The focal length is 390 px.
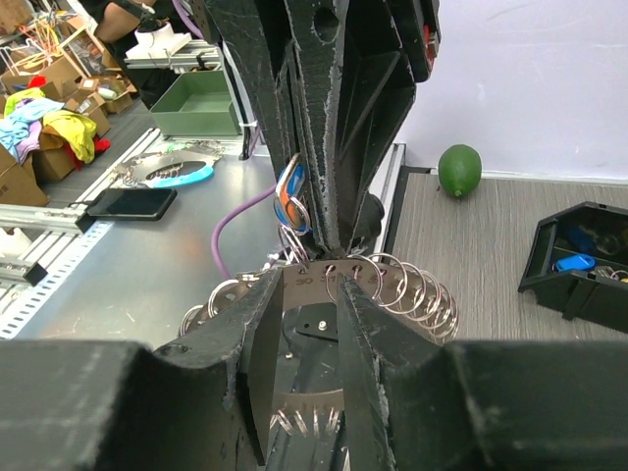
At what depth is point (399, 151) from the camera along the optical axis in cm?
69.1

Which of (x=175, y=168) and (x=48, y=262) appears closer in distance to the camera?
(x=48, y=262)

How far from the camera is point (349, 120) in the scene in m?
0.14

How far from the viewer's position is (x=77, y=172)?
2.45 m

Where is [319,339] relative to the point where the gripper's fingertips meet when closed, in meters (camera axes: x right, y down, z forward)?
(0.007, 0.105, 0.305)

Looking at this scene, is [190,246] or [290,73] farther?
[190,246]

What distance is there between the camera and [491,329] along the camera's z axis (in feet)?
1.43

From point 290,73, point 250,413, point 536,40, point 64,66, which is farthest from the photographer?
point 64,66

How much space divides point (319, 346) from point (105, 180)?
58.2 centimetres

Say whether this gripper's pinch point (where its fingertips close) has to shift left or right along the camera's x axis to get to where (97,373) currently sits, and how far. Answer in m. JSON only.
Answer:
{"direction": "left", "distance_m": 0.016}

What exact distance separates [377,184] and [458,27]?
0.25 m

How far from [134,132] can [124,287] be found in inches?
98.92

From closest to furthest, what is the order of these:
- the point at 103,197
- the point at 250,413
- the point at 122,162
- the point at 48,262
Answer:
the point at 250,413
the point at 48,262
the point at 103,197
the point at 122,162

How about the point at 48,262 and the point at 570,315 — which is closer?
the point at 570,315

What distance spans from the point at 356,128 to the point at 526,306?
1.323 ft

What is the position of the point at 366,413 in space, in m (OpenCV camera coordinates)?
(0.009, 0.031, 0.067)

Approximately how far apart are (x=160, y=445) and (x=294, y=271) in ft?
0.38

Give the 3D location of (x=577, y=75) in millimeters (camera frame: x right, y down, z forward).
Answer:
(372, -227, 540)

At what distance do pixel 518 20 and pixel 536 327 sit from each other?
15.89 inches

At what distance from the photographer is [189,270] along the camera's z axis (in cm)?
56.3

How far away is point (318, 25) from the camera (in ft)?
0.37

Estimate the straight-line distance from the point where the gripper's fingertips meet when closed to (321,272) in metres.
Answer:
0.01

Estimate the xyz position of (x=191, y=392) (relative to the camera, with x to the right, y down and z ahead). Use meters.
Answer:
(-0.016, 0.020, 0.049)

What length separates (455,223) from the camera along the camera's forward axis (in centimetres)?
55.5

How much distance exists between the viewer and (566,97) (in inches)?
22.24

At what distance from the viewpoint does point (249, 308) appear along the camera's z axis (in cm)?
10.3

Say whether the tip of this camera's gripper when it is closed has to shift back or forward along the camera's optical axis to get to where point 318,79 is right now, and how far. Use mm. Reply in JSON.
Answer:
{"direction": "back", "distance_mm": 29}
